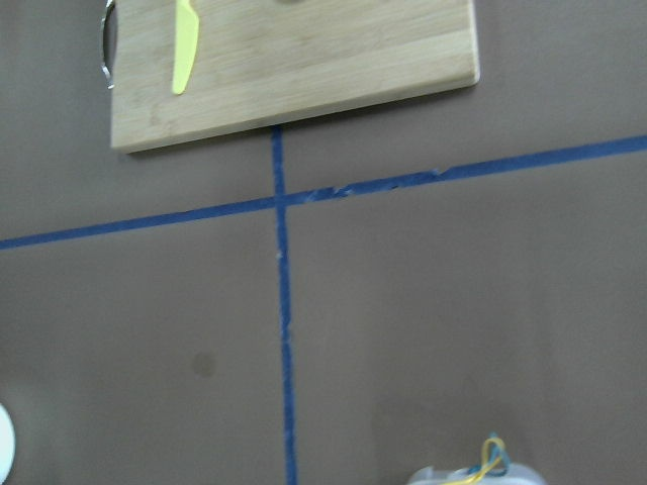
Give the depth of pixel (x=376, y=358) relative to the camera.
The camera is 358 mm from pixel (x=376, y=358).

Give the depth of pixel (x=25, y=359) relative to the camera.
The camera is 446 mm from pixel (x=25, y=359).

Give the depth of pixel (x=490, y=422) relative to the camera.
The camera is 330 mm from pixel (x=490, y=422).

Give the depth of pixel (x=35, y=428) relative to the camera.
The camera is 433 mm from pixel (x=35, y=428).

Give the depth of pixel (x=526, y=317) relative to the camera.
The camera is 333 mm from pixel (x=526, y=317).

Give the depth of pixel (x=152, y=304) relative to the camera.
The camera is 417 mm from pixel (x=152, y=304).

